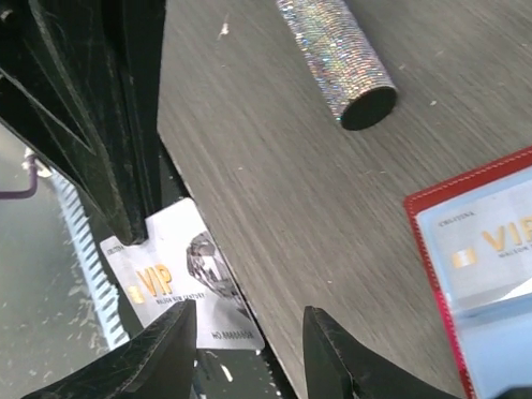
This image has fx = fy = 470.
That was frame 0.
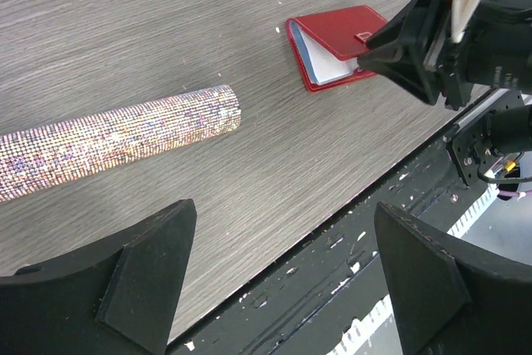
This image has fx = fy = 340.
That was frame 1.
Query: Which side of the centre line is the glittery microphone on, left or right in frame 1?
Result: Left.
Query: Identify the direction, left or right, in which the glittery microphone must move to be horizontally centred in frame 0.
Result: Left.
